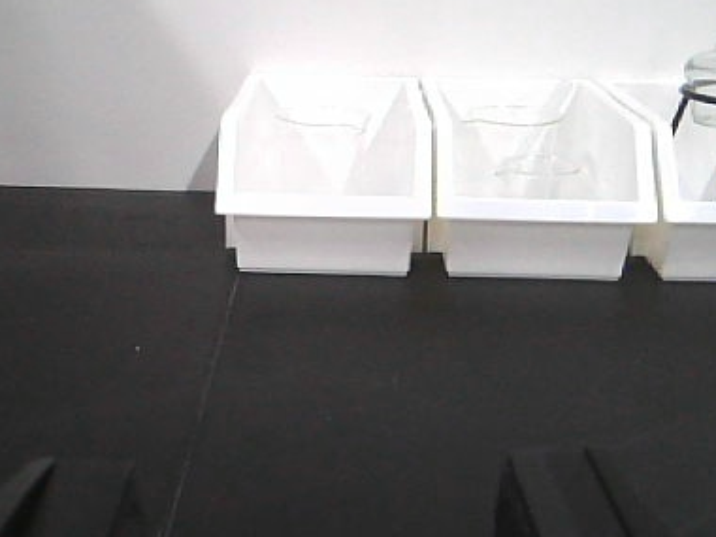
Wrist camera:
What's the 3D distance point <471, 438> to point <519, 95>? (Unit: centimeters) Tell me briefly.
Best guess: 43.5 centimetres.

From where this photo was taken, how far away is point <519, 95>? (Unit: centimeters) Tell me briefly.
Around 84.1 centimetres.

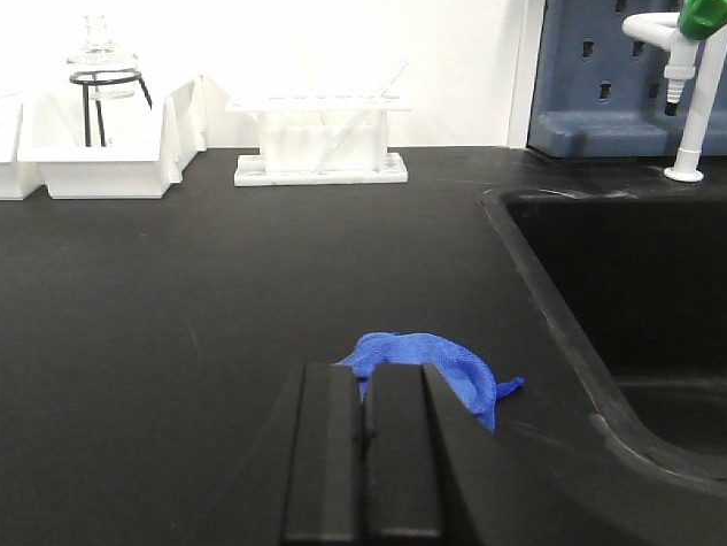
What's the 3D distance the sink near <547, 284> to the tap near <683, 172>? (Unit: centimeters) Tell me briefly.
Best guess: 35.4 centimetres.

From where this photo was taken, how far away is the cloth near <423, 346>? (Unit: centimeters) Tell me briefly.
Around 31.9 centimetres.

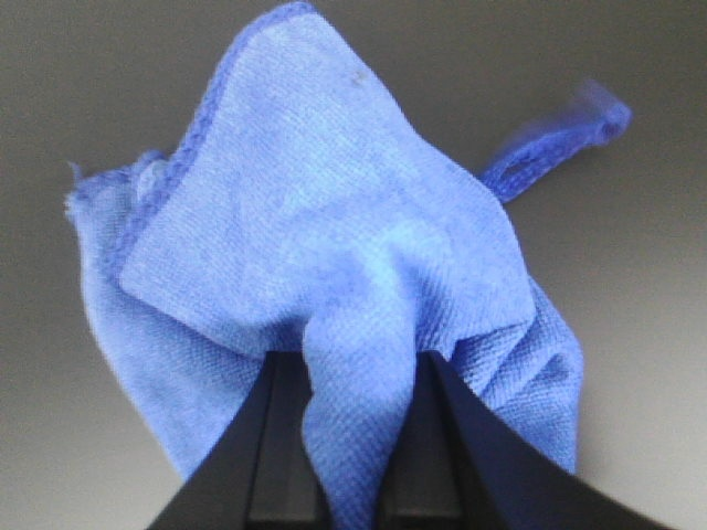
What's the 3D distance the cloth near <331, 232> to point <141, 363>? (Unit: centimeters) Tell me briefly.
Best guess: 6.1 centimetres.

From where this photo was taken, how far away is the cloth near <331, 232>? (Unit: centimeters) Tell me briefly.
Around 11.0 centimetres.

